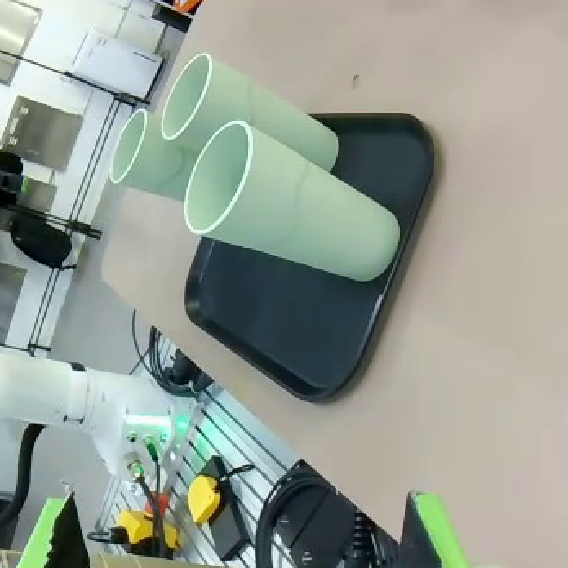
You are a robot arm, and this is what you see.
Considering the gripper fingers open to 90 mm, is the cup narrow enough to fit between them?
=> yep
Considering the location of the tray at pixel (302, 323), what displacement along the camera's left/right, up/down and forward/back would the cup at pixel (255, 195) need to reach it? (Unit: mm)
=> 51 mm right / 78 mm down / 168 mm forward
